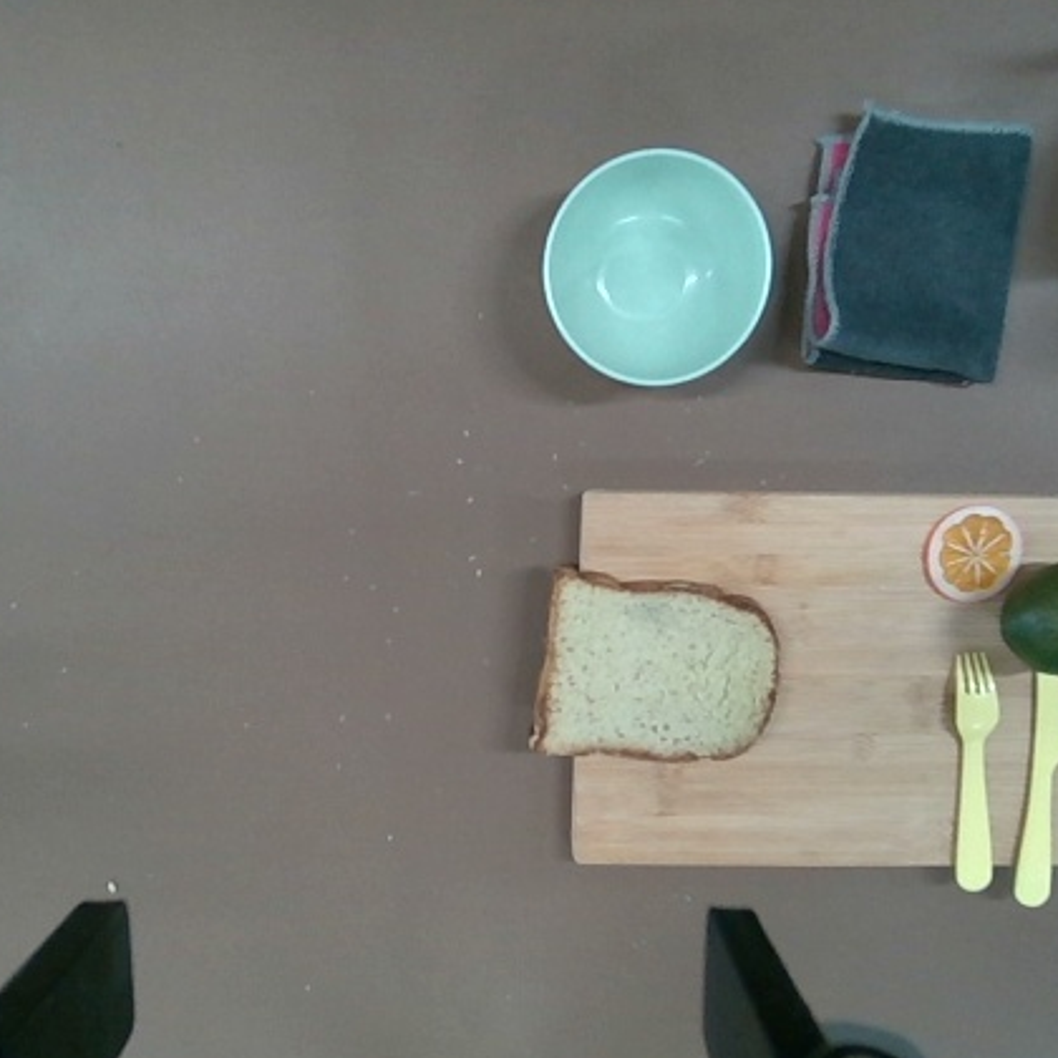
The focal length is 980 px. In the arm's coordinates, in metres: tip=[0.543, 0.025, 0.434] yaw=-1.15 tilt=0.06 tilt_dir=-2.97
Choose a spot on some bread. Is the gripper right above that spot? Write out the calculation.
Bread: at (656, 666)
Where the gripper would land: (478, 546)
Offset right in the image: about 0.105 m
Offset up in the image: about -0.068 m
Image right, in the arm's axes = (cos(yaw), sin(yaw)) = (cos(-1.15), sin(-1.15)) = (0.408, -0.913)
Image up, in the arm's axes = (-sin(yaw), cos(yaw)) = (0.913, 0.408)
Move = offset right * image right + offset up * image up = 0.105 * (0.408, -0.913) + (-0.068) * (0.913, 0.408) = (-0.019, -0.124) m
Target = tip + move = (0.543, 0.025) + (-0.019, -0.124) = (0.524, -0.099) m
Distance to move = sqrt((-0.019)^2 + (-0.124)^2) = 0.125 m
Lined up (within 0.02 m)? 0.125 >= 0.02, so no
